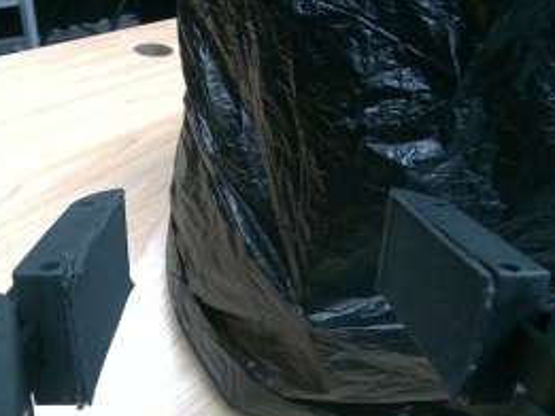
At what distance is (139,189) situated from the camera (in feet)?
1.11

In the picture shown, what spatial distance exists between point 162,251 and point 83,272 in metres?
0.22

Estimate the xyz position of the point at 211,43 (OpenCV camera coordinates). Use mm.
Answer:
(-23, -58, 161)

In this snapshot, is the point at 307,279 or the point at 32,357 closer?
the point at 32,357

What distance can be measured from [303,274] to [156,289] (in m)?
0.14

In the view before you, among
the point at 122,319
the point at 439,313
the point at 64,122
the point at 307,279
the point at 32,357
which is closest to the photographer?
the point at 32,357

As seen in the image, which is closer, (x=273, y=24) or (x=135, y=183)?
(x=273, y=24)

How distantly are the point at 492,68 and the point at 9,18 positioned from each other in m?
2.47

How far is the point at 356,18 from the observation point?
0.12m

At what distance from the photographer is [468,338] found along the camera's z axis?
0.08m

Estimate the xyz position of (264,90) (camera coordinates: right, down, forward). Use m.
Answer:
(-0.004, -0.035, 0.138)

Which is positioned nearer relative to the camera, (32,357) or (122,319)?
(32,357)

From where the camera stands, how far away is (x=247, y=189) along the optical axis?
16.3 cm

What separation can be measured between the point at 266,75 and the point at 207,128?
0.138 feet

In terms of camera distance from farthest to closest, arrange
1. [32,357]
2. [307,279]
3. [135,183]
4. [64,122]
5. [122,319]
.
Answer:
[64,122], [135,183], [122,319], [307,279], [32,357]

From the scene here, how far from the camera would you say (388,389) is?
0.18 m

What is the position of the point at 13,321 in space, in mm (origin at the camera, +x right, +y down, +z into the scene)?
(-38, 16, 62)

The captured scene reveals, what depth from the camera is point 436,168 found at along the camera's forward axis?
131 millimetres

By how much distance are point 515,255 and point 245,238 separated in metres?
0.10

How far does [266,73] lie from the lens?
0.14 meters

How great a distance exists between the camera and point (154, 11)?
1577 mm

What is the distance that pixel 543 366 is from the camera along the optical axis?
0.07 meters

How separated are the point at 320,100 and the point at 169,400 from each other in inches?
6.27
